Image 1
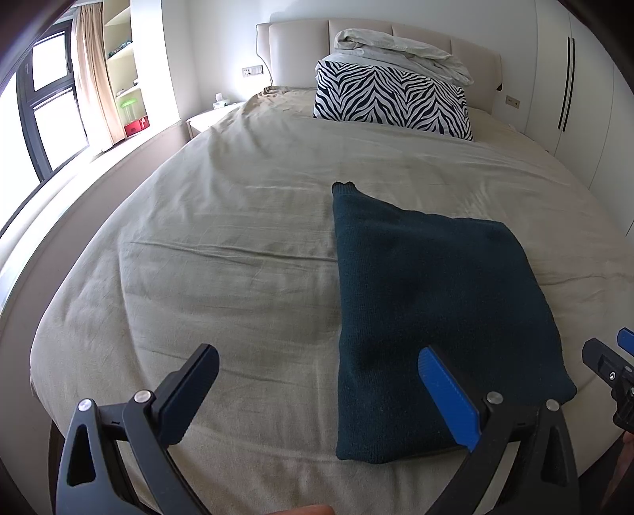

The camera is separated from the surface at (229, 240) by 29.4cm.
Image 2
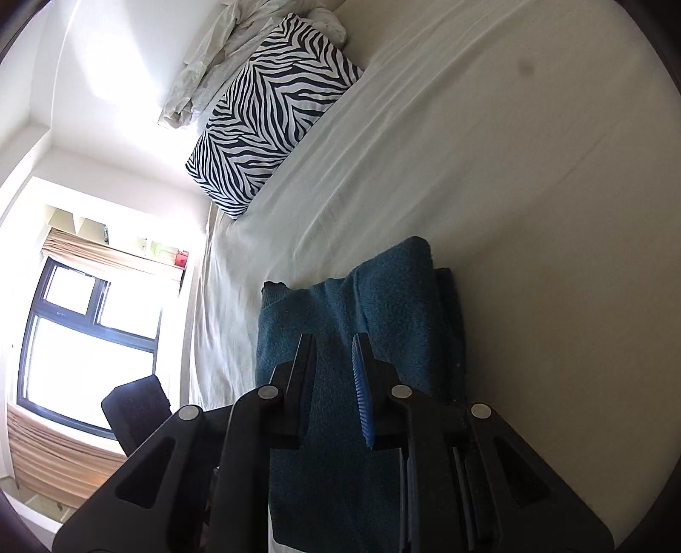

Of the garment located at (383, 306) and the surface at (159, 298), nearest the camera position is the garment located at (383, 306).
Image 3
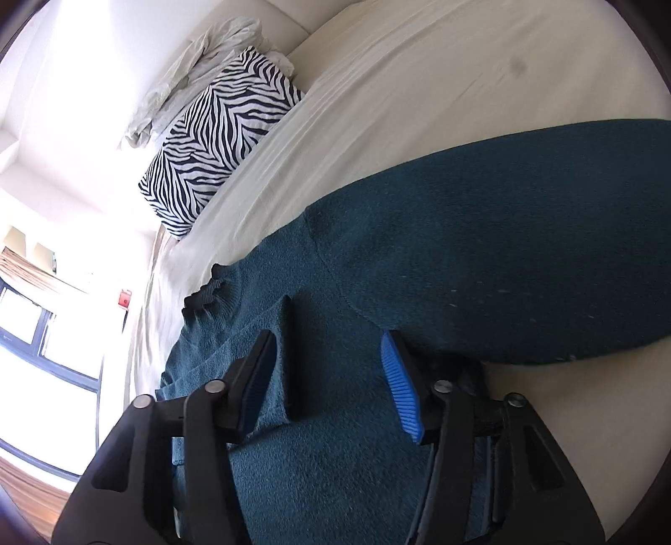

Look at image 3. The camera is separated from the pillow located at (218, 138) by 55.1cm.
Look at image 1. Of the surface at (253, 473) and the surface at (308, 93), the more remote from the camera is the surface at (308, 93).
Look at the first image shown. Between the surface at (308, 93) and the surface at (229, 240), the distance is 139.8cm.
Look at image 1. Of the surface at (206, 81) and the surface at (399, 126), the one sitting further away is the surface at (206, 81).
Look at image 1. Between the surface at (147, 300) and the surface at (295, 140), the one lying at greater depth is the surface at (295, 140).
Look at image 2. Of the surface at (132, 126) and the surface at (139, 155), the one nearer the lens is the surface at (132, 126).
